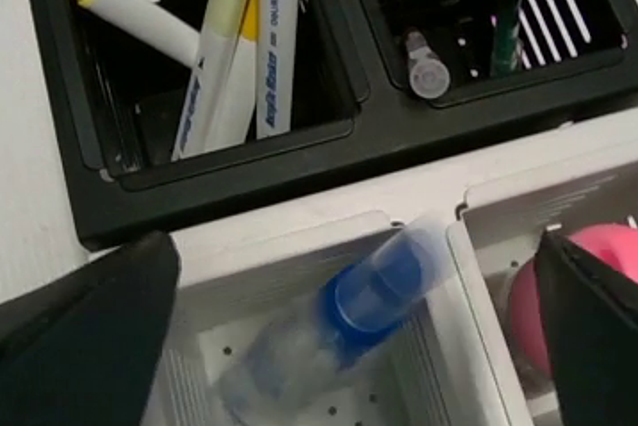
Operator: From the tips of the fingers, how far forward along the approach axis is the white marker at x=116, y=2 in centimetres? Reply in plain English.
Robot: 10.2 centimetres in the pointing direction.
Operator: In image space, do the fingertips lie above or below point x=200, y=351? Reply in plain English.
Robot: In the camera image, the fingertips are above point x=200, y=351.
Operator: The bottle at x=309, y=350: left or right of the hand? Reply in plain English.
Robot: Left, no doubt.
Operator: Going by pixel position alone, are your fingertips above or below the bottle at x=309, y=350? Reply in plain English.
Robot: In the photo, the fingertips are above the bottle at x=309, y=350.
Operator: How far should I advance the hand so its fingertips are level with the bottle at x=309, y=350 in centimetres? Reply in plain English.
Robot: Roughly 1.0 centimetres ahead of the tips.
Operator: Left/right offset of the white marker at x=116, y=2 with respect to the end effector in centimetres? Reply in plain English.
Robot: It comes to 8.1 centimetres left.
